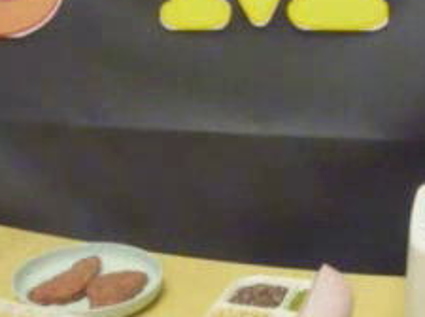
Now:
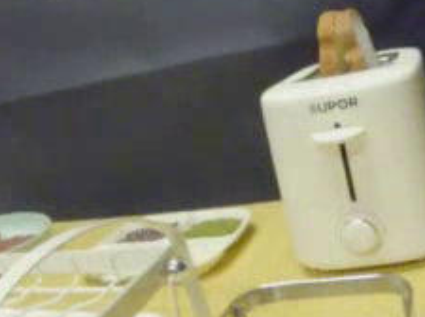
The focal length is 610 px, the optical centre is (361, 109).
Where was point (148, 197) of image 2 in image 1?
[235, 243]
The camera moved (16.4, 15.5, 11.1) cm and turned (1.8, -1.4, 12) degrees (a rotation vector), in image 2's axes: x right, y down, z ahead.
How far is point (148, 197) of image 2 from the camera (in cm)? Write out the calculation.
Same point in image 1: (235, 243)
Lens distortion: too large to triangulate
Estimated depth ≈ 80.5 cm
